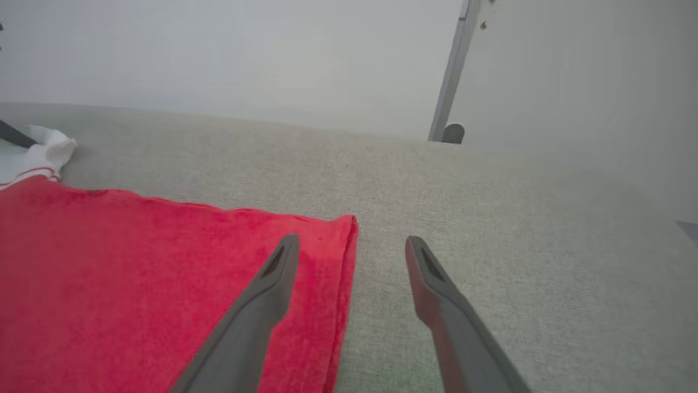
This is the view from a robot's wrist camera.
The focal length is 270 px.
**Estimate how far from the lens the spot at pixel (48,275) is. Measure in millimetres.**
around 167mm

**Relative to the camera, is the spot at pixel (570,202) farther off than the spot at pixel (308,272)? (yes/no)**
yes

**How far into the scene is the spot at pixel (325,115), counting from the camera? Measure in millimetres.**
around 524mm

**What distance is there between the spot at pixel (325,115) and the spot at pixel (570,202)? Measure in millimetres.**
around 410mm

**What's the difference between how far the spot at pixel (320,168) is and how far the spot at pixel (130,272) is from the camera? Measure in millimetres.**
around 93mm

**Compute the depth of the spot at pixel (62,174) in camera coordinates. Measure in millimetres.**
around 244mm

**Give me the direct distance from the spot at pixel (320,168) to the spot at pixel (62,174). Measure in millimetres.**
around 247mm

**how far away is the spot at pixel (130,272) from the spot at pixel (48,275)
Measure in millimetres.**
around 58mm

